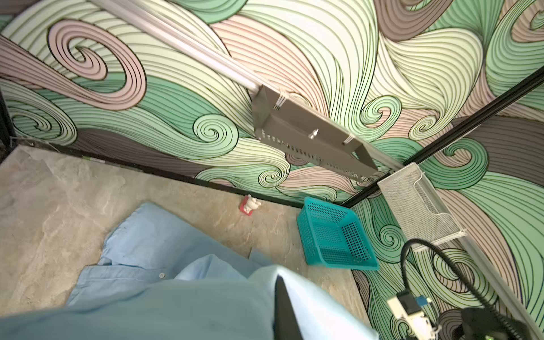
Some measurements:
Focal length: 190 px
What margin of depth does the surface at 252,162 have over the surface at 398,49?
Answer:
~22.9 cm
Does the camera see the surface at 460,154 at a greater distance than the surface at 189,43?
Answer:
yep
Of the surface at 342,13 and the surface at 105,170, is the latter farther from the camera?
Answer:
yep
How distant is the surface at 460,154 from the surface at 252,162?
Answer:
~75.9 cm
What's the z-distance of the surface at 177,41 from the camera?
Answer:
~37.5 cm
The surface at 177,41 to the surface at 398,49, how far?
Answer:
~51.3 cm
